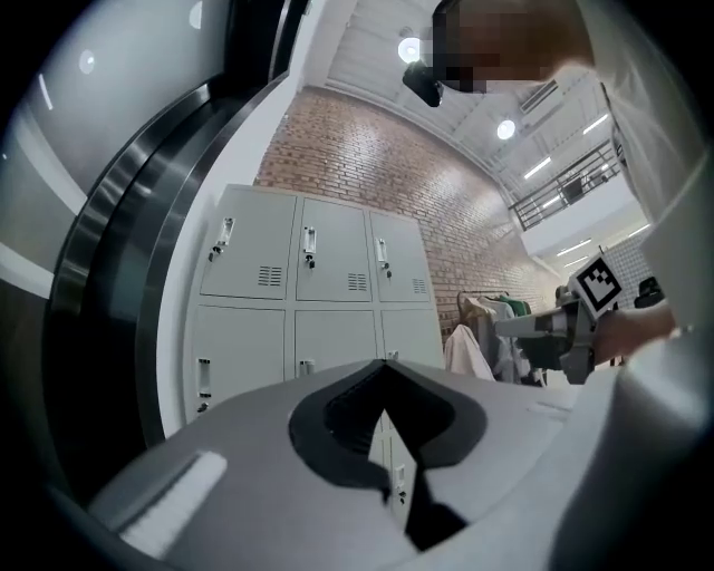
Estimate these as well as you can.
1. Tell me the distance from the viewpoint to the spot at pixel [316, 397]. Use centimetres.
6.3
